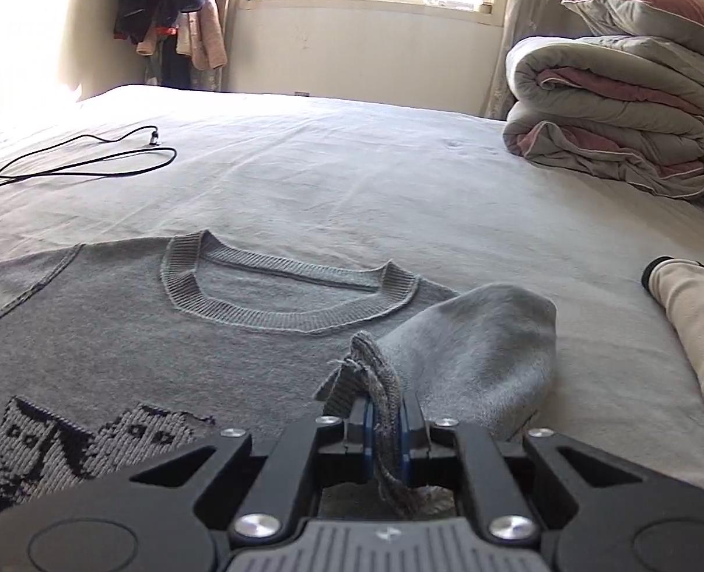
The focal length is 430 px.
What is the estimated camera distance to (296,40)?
217.8 centimetres

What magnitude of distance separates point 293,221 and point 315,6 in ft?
7.36

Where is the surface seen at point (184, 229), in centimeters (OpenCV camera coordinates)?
(-16.1, -5.4, 39.2)

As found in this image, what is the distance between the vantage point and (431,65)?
2098 millimetres

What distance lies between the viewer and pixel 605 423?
0.683 ft

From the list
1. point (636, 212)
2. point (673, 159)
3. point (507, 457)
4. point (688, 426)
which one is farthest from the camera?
point (673, 159)

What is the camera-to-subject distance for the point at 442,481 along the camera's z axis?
0.292 ft

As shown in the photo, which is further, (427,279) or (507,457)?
(427,279)

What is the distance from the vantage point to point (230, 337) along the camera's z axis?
0.832ft

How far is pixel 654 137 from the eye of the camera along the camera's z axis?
68.5cm

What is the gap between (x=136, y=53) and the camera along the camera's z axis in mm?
2105

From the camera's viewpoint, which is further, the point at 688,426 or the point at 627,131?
the point at 627,131

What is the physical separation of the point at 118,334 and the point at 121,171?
0.42 m

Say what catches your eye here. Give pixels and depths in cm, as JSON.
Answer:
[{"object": "rolled duvet", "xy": [622, 126], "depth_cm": 70.0}]

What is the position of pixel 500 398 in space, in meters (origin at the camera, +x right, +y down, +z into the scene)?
(0.063, 0.048, 0.174)

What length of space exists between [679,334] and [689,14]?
2.422 ft

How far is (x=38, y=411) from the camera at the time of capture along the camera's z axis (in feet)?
0.59

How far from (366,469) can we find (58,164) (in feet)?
2.49
